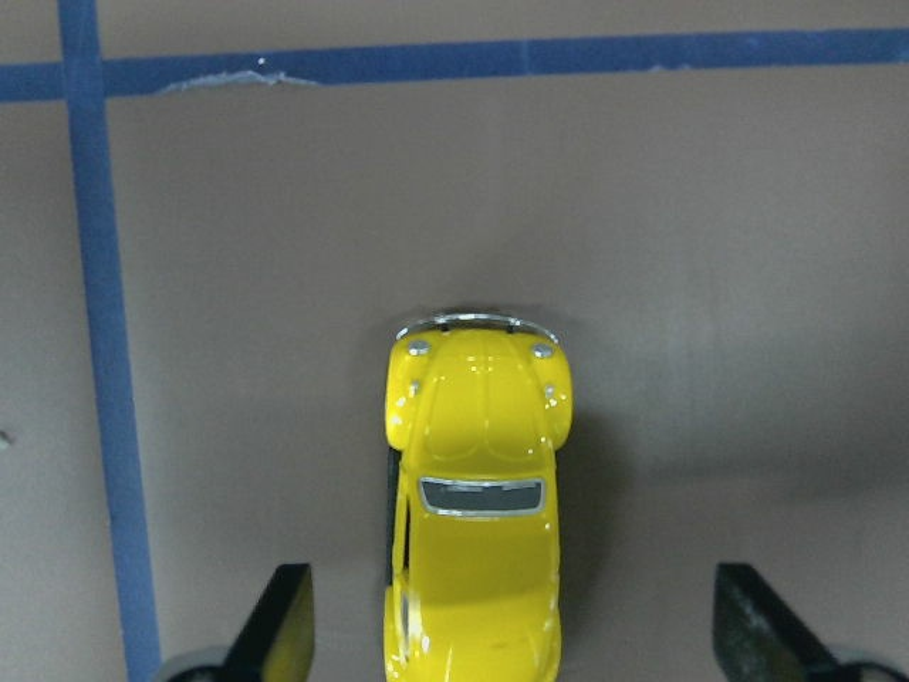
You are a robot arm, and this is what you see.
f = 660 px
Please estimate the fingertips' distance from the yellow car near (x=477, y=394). The yellow car near (x=477, y=394) lies roughly 4.7 cm from the fingertips.
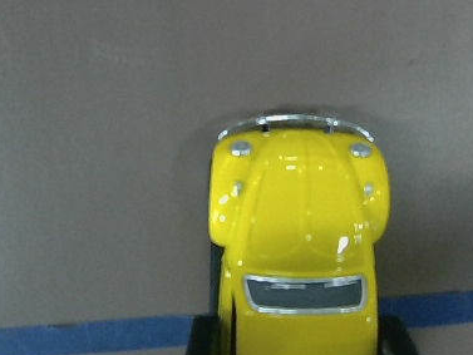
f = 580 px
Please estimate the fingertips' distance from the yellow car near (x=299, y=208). The yellow car near (x=299, y=208) lies roughly 4.4 cm from the fingertips.
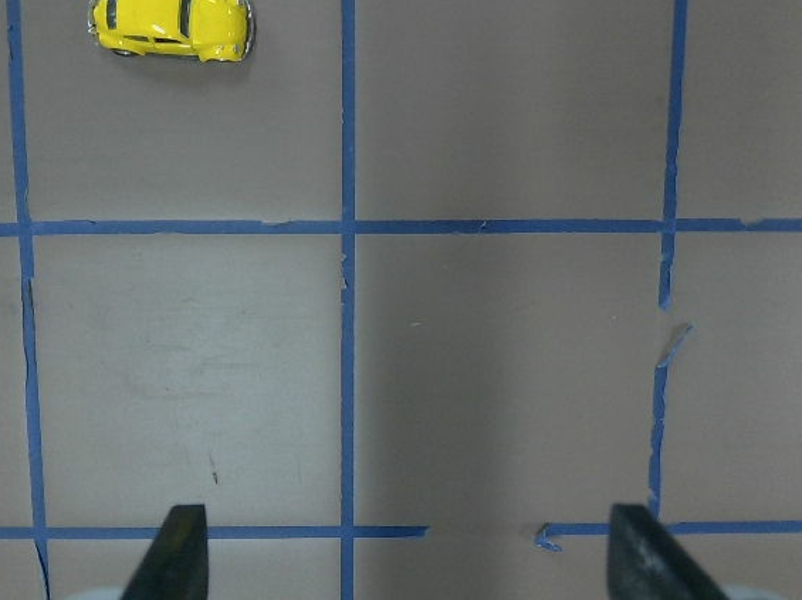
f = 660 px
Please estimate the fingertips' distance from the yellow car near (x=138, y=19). The yellow car near (x=138, y=19) lies roughly 40.4 cm from the fingertips.
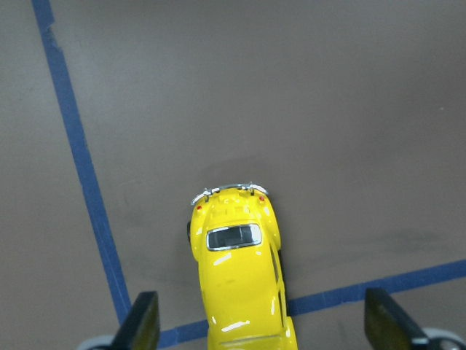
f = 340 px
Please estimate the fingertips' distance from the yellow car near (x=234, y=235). The yellow car near (x=234, y=235) lies roughly 3.2 cm from the fingertips.
